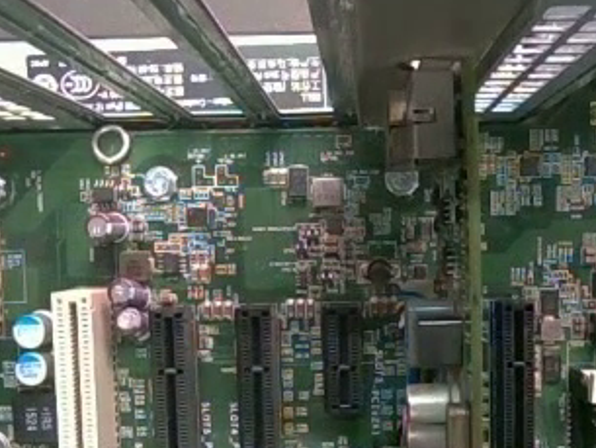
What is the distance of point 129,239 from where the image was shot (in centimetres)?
19.2

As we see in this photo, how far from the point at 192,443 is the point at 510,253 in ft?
0.297

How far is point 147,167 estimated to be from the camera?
7.55 inches

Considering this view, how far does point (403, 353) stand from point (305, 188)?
46 millimetres

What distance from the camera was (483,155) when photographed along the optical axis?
7.29 inches

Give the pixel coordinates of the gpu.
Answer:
(436, 403)

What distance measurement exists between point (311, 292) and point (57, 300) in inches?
2.31

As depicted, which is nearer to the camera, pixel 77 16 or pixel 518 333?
pixel 77 16

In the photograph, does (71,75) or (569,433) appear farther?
(569,433)

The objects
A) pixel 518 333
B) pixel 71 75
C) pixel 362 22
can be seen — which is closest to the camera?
pixel 362 22

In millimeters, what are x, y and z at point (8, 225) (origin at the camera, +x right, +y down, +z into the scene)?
(-70, 1, 194)

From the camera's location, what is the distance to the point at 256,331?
0.603ft

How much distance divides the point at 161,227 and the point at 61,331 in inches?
1.32

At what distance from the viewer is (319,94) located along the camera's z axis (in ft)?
0.520

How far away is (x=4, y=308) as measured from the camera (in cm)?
19.3

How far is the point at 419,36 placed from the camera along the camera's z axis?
0.106m

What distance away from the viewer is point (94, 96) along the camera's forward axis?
0.528ft

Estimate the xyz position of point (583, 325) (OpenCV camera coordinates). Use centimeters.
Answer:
(7.0, 2.5, 18.2)
